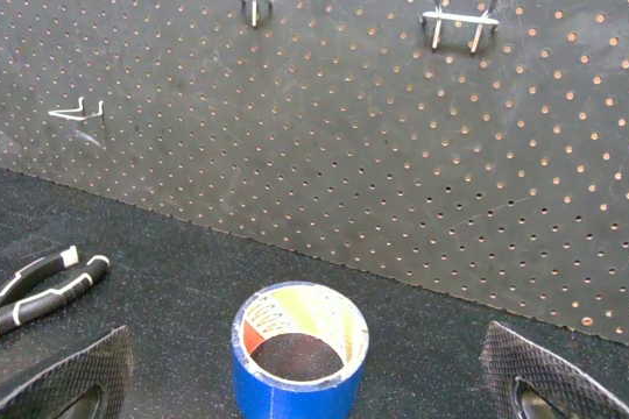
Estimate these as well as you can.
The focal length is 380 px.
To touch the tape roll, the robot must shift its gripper 1.0 cm left, 15.5 cm down and 15.1 cm forward.
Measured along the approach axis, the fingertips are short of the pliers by 13.7 cm.
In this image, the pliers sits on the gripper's left.
